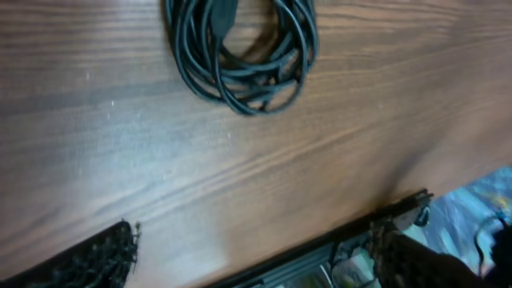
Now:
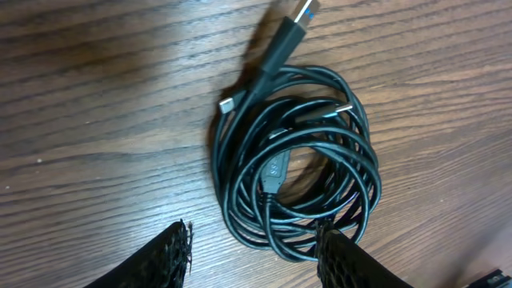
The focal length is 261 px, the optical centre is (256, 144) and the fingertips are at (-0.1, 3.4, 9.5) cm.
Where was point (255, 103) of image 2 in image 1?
out of view
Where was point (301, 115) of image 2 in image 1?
out of view
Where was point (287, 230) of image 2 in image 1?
[239, 85]
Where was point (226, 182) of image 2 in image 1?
[177, 18]
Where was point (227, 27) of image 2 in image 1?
out of view
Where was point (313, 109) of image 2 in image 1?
out of view
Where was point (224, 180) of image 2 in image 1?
[175, 16]
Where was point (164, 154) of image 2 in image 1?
out of view
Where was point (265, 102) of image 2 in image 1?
out of view
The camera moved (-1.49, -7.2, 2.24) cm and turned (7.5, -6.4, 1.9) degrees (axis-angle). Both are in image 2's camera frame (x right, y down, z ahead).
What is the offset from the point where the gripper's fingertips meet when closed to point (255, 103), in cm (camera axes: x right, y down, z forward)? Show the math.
In image 1: out of view, so can't triangulate
Estimated depth ≈ 13.7 cm
Right of the camera = (x - centre x) × depth / focal length = (255 - 256) × 13.7 / 261 = -0.1 cm
Down from the camera = (y - centre y) × depth / focal length = (103 - 144) × 13.7 / 261 = -2.2 cm
Offset = (right, down, depth) - fingertips = (-0.1, -2.2, 13.7) - (-0.1, 3.4, 9.5) = (0.0, -5.6, 4.2) cm
Between the fingers? no
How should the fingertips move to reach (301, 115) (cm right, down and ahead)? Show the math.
In image 1: out of view, so can't triangulate
Estimated depth ≈ 13.4 cm
Right of the camera = (x - centre x) × depth / focal length = (301 - 256) × 13.4 / 261 = 2.3 cm
Down from the camera = (y - centre y) × depth / focal length = (115 - 144) × 13.4 / 261 = -1.5 cm
Offset = (right, down, depth) - fingertips = (2.3, -1.5, 13.4) - (-0.1, 3.4, 9.5) = (2.4, -4.9, 3.9) cm
Between the fingers? no
